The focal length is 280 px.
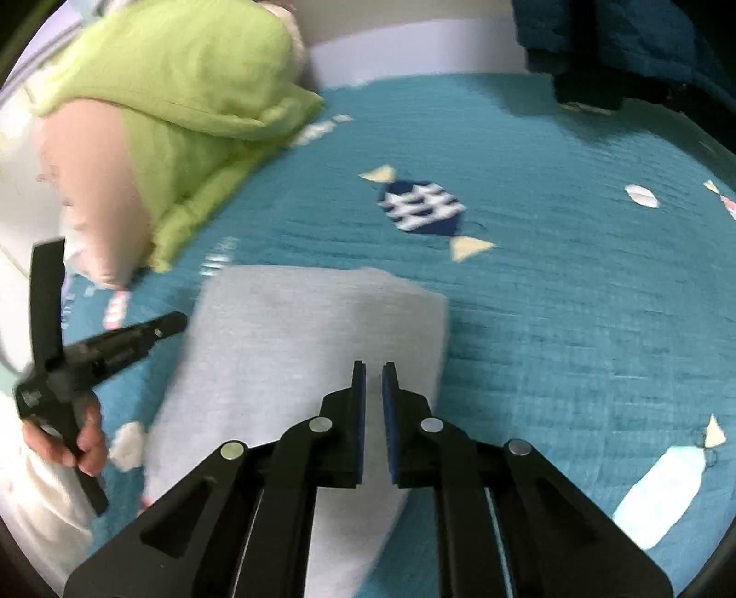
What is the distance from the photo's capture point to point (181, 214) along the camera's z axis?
39.7 cm

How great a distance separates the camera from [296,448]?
0.224ft

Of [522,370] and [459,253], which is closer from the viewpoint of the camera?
[522,370]

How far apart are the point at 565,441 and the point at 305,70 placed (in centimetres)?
89.2

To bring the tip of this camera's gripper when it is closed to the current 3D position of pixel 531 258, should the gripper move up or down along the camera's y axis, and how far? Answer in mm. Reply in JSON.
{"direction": "up", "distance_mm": 71}

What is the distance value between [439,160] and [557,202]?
0.477 feet

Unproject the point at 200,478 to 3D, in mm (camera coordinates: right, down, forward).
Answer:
(-43, 45, 54)

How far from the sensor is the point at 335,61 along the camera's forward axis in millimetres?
527

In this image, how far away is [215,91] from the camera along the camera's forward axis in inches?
11.61

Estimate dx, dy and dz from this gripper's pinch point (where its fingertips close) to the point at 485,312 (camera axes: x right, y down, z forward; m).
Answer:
(0.082, -0.030, 0.056)

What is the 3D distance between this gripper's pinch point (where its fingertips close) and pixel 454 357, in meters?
0.074

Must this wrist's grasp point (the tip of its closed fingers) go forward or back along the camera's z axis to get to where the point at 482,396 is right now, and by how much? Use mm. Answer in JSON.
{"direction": "forward", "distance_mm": 28}

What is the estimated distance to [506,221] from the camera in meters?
0.220

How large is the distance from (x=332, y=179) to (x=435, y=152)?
0.134 m

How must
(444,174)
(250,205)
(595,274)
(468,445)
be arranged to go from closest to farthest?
(468,445) → (595,274) → (444,174) → (250,205)

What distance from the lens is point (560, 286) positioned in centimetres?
17.4

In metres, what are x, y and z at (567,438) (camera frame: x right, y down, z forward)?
(0.120, 0.081, 0.123)

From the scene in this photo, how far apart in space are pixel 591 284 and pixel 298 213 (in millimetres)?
310

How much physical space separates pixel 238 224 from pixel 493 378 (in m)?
0.363

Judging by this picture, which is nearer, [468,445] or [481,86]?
[468,445]

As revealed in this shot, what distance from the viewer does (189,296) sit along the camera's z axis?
0.314 metres

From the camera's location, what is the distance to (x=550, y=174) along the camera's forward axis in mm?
232

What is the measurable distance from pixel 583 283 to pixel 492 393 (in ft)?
0.368

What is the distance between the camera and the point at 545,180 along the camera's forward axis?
23.1 centimetres

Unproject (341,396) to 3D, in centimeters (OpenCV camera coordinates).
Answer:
(-0.9, 3.4, 9.9)

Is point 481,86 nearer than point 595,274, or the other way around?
point 595,274

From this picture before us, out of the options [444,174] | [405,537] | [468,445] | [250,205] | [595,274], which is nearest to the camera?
[468,445]
